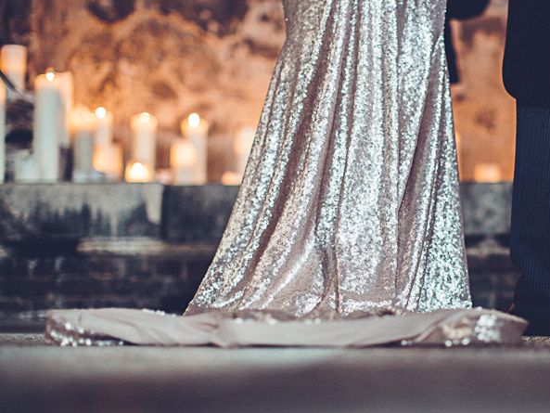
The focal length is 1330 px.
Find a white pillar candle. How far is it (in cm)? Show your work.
Pixel: (47, 125)
Endpoints: (47, 71), (47, 180)
Size in pixels = 180 − 71 = 109 px
Actual size ≈ 29.3 cm
Distance = focal length × actual size ÷ size in pixels = 1330 × 29.3 ÷ 109 = 357.5 cm
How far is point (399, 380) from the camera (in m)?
2.022
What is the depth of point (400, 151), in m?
2.722
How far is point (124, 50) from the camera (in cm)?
444.7
